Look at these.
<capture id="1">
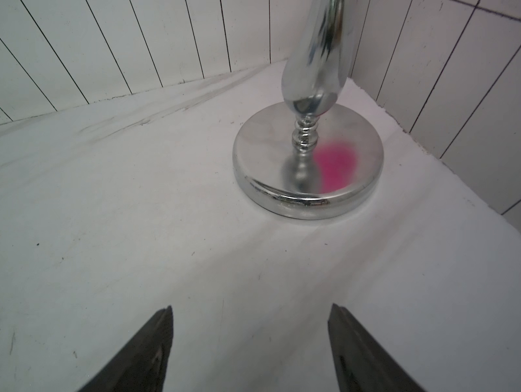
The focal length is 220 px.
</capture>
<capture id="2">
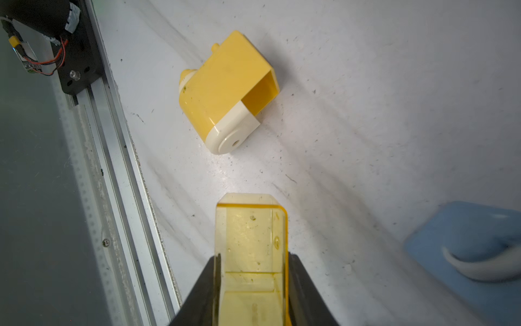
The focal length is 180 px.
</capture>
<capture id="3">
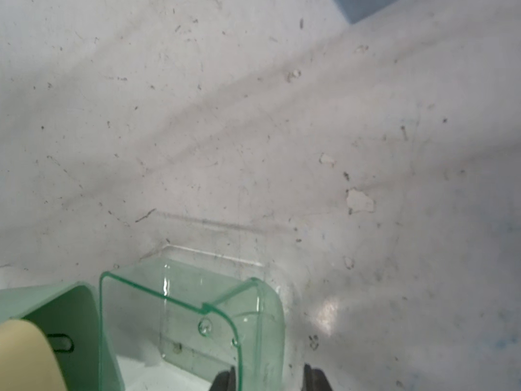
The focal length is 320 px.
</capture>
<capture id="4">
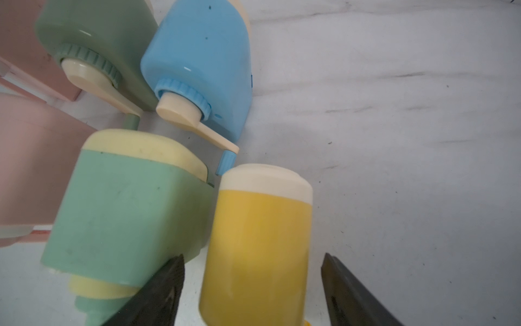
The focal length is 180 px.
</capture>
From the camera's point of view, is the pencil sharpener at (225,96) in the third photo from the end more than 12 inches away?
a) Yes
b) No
b) No
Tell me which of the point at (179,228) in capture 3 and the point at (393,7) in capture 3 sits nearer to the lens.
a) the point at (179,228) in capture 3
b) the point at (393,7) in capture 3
b) the point at (393,7) in capture 3
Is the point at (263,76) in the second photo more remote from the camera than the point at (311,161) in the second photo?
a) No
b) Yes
a) No
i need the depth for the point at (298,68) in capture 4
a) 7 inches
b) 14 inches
a) 7 inches
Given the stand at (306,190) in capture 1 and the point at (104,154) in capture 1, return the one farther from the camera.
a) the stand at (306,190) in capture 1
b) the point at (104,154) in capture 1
b) the point at (104,154) in capture 1
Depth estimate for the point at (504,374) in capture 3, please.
3 inches
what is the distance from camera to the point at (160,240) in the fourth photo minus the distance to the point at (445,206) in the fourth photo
-3 inches
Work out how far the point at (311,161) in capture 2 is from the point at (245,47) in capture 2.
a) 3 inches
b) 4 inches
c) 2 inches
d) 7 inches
b) 4 inches
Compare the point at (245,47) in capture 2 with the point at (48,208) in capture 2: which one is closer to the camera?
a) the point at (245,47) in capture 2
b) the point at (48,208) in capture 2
a) the point at (245,47) in capture 2
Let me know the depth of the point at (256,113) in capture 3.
4 inches
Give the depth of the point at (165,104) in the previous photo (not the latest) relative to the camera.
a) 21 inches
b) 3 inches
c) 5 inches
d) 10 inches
c) 5 inches
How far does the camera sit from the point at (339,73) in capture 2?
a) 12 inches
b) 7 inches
b) 7 inches
